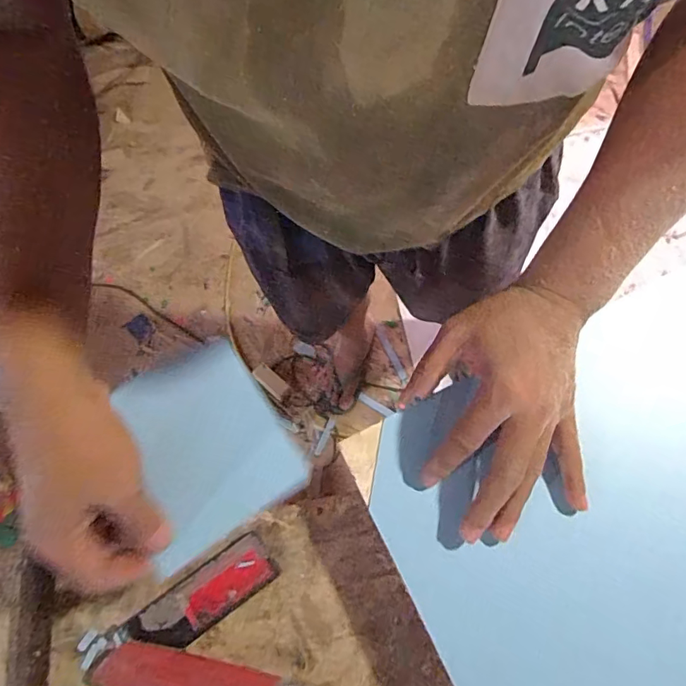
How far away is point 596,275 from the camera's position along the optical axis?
316 mm

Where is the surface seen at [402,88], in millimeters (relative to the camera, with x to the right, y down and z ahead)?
(28, -123, 233)

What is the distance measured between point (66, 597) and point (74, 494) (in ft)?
0.53

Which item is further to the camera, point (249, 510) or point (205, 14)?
point (249, 510)

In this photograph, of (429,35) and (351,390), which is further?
(351,390)

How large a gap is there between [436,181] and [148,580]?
1.216 feet

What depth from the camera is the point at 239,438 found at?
360 mm

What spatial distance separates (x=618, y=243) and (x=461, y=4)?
0.600ft

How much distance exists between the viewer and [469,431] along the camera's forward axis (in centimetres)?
32.7

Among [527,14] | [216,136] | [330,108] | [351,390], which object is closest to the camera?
[527,14]

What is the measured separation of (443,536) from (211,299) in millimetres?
1061

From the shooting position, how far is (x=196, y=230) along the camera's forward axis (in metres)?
1.33

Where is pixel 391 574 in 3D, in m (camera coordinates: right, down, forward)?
(0.039, 0.185, 0.386)

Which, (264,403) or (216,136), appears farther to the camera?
(264,403)

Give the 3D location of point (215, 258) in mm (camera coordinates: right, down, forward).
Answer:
(-346, -229, 1311)

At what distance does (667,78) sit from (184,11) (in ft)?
0.85

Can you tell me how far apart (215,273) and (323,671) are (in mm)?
1078

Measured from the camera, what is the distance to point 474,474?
355mm

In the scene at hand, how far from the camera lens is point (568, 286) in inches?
12.52

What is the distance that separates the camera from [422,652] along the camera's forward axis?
0.37m

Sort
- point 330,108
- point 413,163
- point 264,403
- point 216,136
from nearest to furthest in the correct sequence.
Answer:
1. point 330,108
2. point 413,163
3. point 216,136
4. point 264,403

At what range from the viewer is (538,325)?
0.32m

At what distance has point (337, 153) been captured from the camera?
283 millimetres
